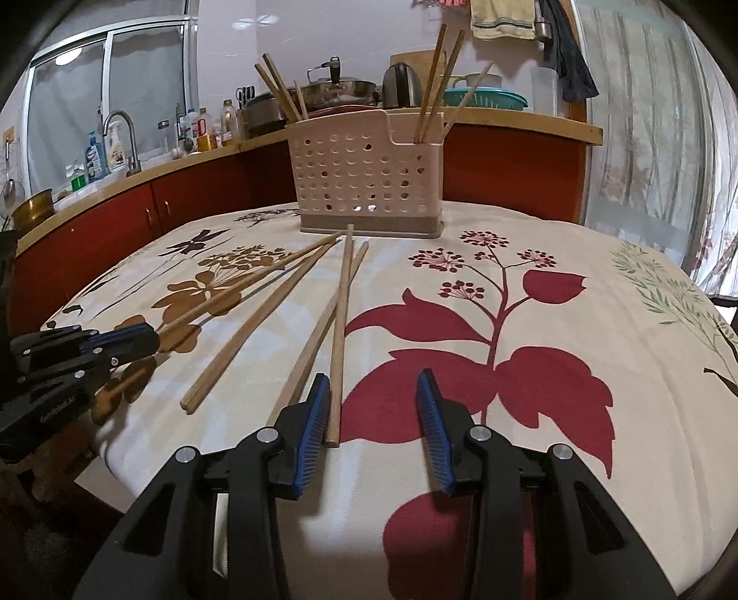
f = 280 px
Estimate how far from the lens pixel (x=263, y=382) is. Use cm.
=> 14.4 centimeters.
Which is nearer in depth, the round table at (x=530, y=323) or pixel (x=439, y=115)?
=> The round table at (x=530, y=323).
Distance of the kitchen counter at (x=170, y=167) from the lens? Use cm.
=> 66.4 centimeters.
